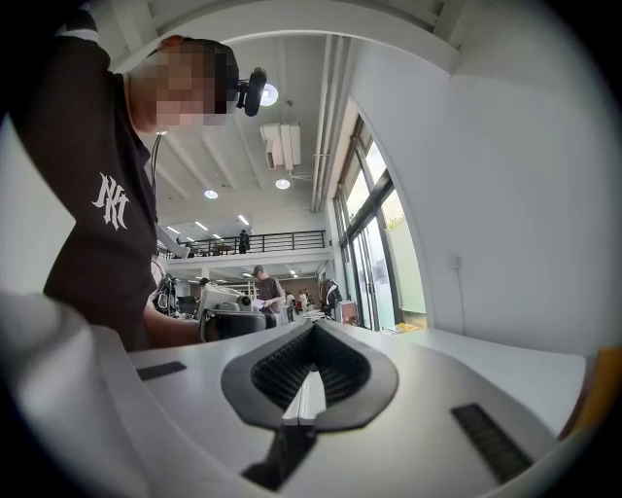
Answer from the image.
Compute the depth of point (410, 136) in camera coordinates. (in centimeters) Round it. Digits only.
108

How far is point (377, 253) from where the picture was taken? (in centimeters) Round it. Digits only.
270

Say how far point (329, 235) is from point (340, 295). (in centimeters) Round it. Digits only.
228

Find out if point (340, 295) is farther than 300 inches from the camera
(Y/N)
N

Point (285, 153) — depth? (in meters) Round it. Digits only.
4.29

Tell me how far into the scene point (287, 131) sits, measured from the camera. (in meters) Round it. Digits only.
3.51

